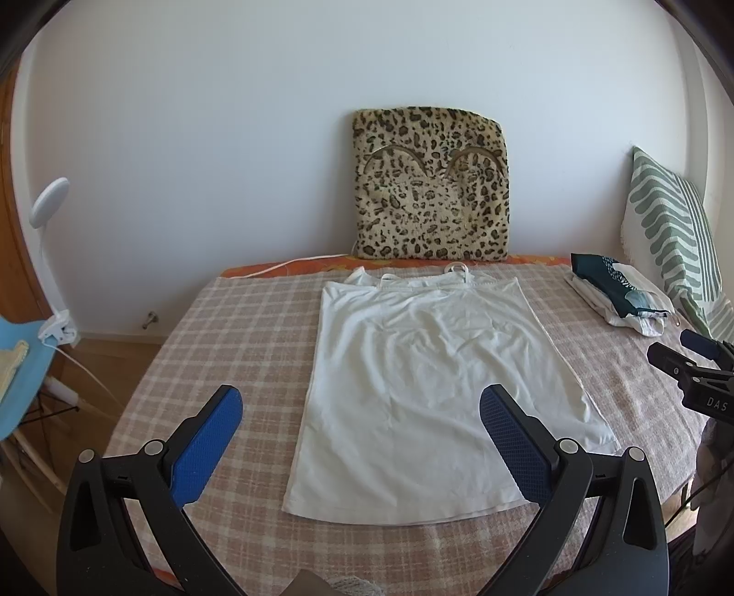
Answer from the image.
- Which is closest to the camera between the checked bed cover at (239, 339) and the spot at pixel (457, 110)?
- The checked bed cover at (239, 339), by the look of it.
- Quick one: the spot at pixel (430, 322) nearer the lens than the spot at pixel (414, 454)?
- No
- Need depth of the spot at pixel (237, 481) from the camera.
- The spot at pixel (237, 481) sits about 0.225 m away.
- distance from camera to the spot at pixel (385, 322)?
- The camera is 0.422 m from the spot at pixel (385, 322).
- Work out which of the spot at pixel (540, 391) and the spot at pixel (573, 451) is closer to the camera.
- The nearer one is the spot at pixel (573, 451).
